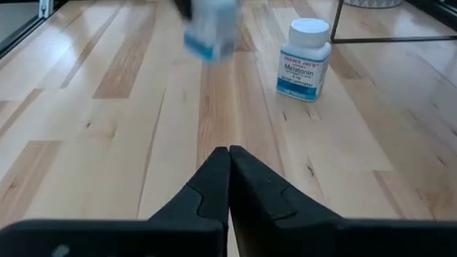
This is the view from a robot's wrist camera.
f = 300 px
est. length of the white bottle - 8.8 centimeters
the white bottle grip opening - 5.3 centimeters
